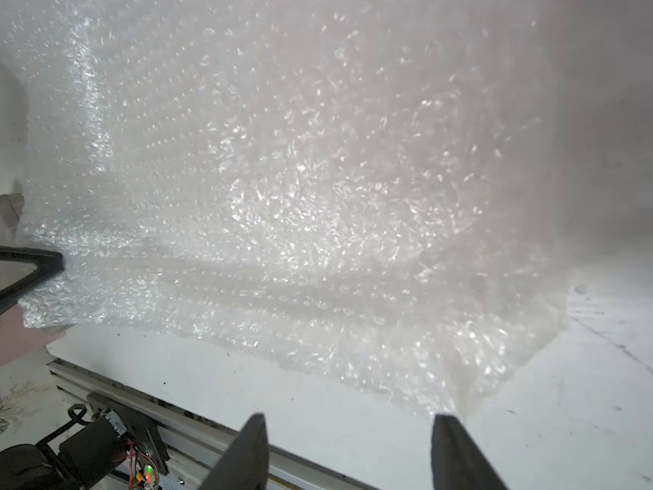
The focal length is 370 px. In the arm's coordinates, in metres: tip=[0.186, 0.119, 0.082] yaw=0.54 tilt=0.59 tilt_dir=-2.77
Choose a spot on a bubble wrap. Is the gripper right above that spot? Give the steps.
Bubble wrap: pixel (283, 74)
Spot straight below the gripper: (447, 298)
Gap right in the image ≈ -0.083 m
Gap up in the image ≈ 0.082 m
Image right, in the arm's axes = (cos(yaw), sin(yaw)) = (cos(0.54), sin(0.54)) = (0.858, 0.514)
Image up, in the arm's axes = (-sin(yaw), cos(yaw)) = (-0.514, 0.858)
Move = gap right × image right + gap up × image up = -0.083 × (0.858, 0.514) + 0.082 × (-0.514, 0.858) = (-0.113, 0.028) m
Target = tip + move = (0.186, 0.119) + (-0.113, 0.028) = (0.073, 0.147) m
Length of the move = √((-0.113)² + 0.028²) = 0.116 m
Lined up (within 0.02 m)? 0.116 ≥ 0.02, so no
